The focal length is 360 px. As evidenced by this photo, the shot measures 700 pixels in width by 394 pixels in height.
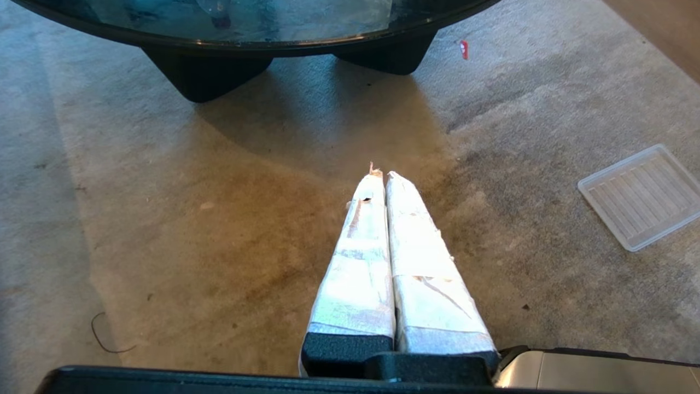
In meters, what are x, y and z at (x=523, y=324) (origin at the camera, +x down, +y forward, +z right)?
(0.235, 0.685, 0.340)

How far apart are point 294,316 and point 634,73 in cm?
110.1

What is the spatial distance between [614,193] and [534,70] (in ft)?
1.256

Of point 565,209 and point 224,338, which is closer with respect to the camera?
point 224,338

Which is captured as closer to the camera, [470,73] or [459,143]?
[459,143]

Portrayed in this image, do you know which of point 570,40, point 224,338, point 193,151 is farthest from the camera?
point 570,40

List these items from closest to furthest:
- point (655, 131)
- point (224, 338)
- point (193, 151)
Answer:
point (224, 338)
point (193, 151)
point (655, 131)

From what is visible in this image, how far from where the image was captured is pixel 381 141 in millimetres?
831

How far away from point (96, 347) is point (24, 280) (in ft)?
0.656

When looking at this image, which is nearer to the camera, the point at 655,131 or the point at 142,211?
the point at 142,211

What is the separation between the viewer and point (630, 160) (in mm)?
845

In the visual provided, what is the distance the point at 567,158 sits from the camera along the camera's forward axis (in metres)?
0.839

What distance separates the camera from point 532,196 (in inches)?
31.25

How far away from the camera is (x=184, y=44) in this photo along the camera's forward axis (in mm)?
357

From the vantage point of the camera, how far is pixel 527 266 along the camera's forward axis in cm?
73.0

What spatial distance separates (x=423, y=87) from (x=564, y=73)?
0.402 m

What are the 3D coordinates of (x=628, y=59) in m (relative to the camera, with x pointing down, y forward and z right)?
(-0.407, 0.983, 0.789)

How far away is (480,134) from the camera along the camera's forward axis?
85.4 centimetres

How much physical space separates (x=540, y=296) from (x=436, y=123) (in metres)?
0.446

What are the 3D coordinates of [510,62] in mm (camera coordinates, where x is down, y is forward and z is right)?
(-385, 952, 440)

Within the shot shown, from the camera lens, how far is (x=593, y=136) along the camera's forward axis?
2.852 feet

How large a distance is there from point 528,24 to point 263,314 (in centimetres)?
105.9

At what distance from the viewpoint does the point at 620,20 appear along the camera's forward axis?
104.9 cm
